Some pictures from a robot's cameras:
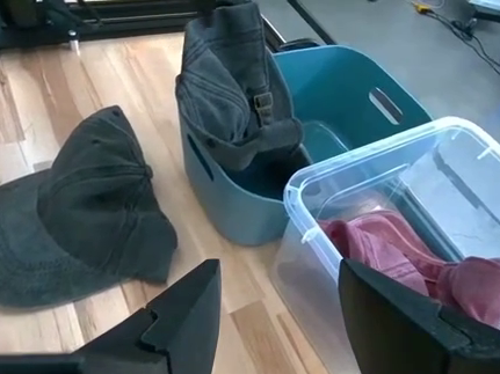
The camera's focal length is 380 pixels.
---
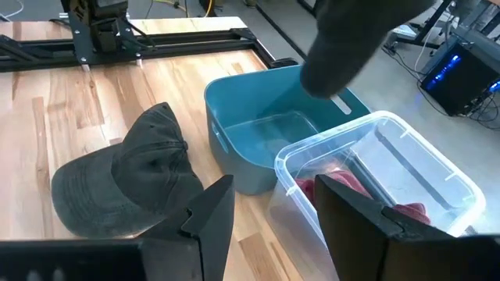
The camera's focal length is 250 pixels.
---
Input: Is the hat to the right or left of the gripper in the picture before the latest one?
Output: left
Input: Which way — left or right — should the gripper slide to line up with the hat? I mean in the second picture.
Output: left
